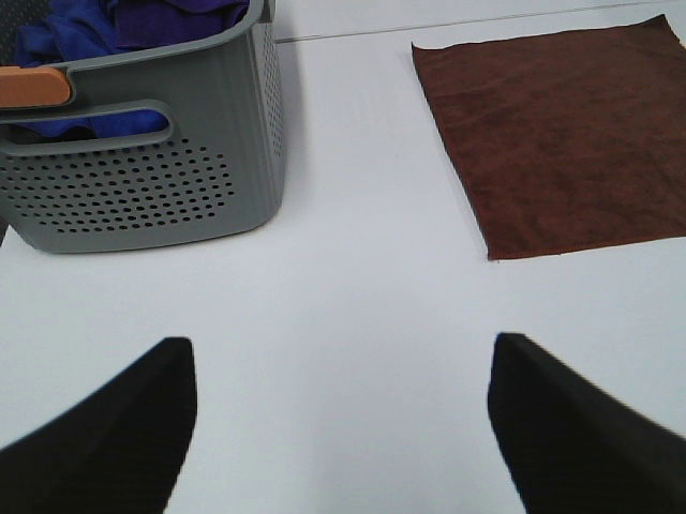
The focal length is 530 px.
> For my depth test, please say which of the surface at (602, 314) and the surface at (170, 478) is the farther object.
The surface at (602, 314).
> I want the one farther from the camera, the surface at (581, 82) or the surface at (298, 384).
The surface at (581, 82).
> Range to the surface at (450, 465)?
14 inches.
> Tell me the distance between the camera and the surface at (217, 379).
15 inches.
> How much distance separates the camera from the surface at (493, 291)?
17 inches.
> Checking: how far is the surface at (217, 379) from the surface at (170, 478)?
12 inches.
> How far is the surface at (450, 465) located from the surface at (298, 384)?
5 inches.
